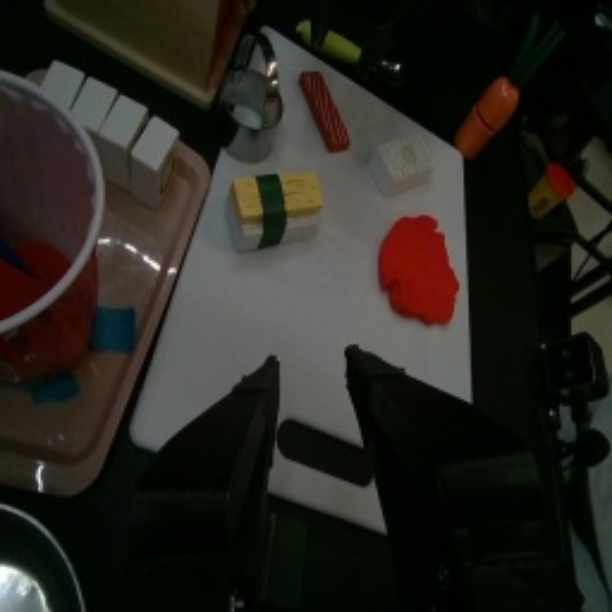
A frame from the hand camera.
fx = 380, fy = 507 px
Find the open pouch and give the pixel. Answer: I can't find the open pouch in this picture.
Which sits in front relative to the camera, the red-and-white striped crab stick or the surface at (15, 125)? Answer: The surface at (15, 125).
